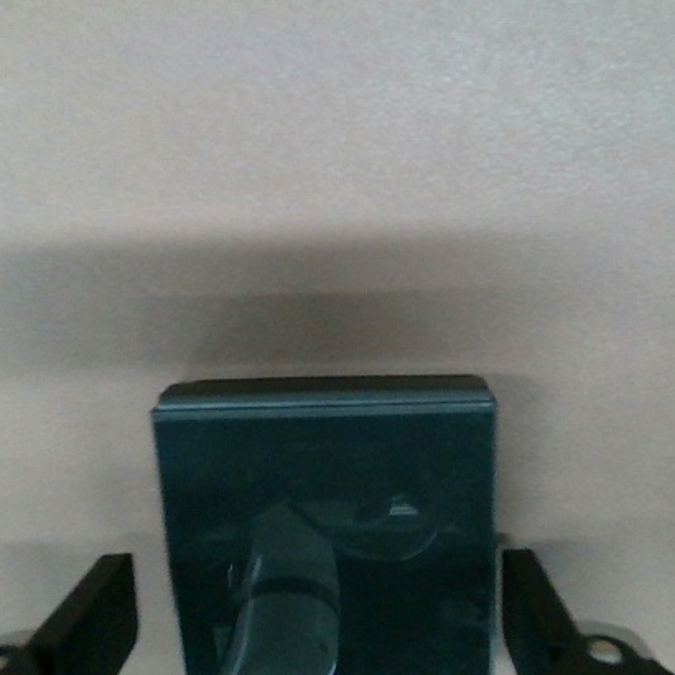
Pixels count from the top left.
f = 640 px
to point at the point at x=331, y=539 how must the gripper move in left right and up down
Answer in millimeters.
4 millimeters to the right and 21 millimeters up.

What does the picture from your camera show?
It shows a dark, glossy, square-cornered object with a bluish-green tint between two black gripper fingers, against a plain pale surface.

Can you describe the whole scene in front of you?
A dark teal-black object with a shiny, reflective face sits at the bottom centre, with a black gripper finger on either side of it. Behind it is a plain, pale greyish-beige surface with soft shadows across it, and nothing else stands out in view.

